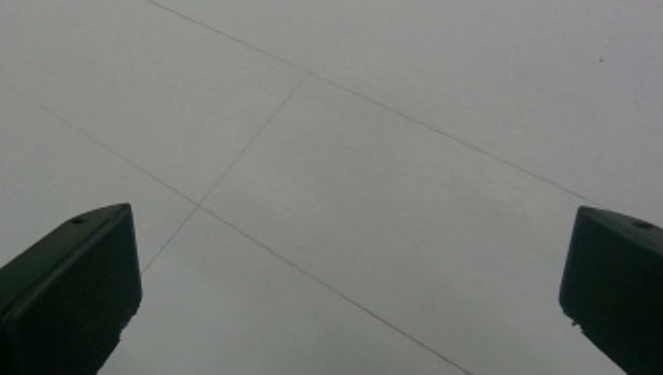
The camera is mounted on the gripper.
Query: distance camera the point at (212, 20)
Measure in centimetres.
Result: It's roughly 25.4 centimetres from the lens.
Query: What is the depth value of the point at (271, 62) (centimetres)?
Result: About 23.7 centimetres from the camera.
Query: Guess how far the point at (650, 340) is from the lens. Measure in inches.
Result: 3.0 inches from the camera.
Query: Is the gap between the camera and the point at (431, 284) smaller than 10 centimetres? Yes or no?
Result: No.
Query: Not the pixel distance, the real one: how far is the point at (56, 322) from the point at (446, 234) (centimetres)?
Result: About 15.7 centimetres apart.
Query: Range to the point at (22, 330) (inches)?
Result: Its depth is about 2.1 inches.
